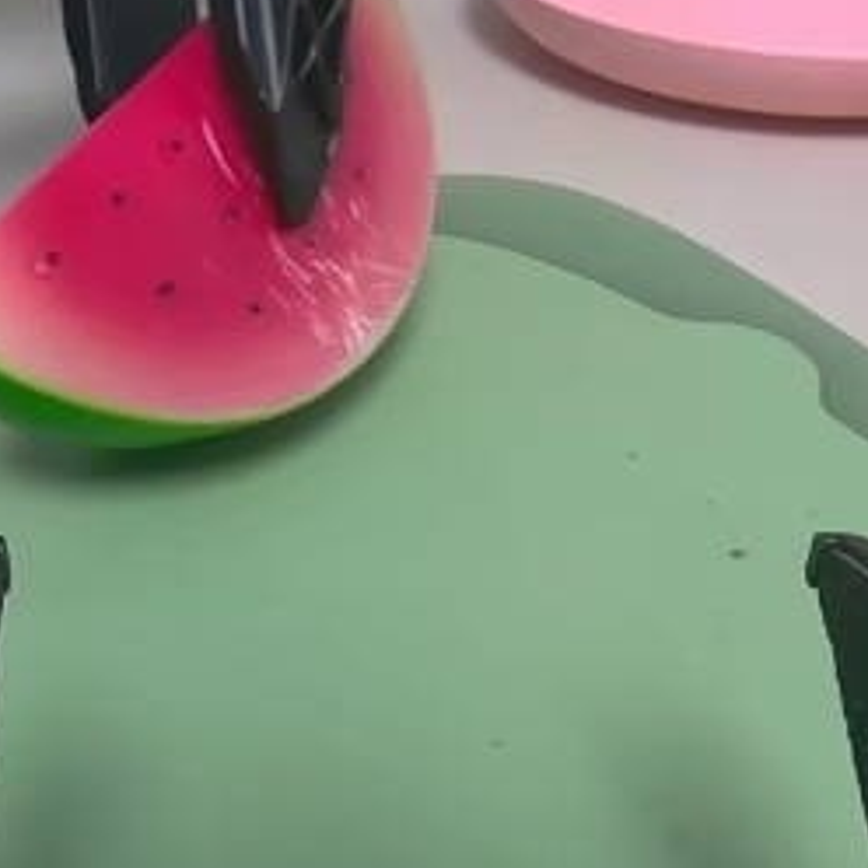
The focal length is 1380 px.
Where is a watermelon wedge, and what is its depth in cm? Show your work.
Position in the image: (141, 302)
Edge pixels: (109, 113), (349, 372)
Apparent span = √((349 − 109)² + (372 − 113)²) = 353 px
Physical span ≈ 6.3 cm
Depth = focal length × physical span ÷ apparent span = 1380 × 6.3 ÷ 353 = 24.6 cm
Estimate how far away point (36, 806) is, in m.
0.199
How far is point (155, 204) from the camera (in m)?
0.239
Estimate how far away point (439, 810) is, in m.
0.196
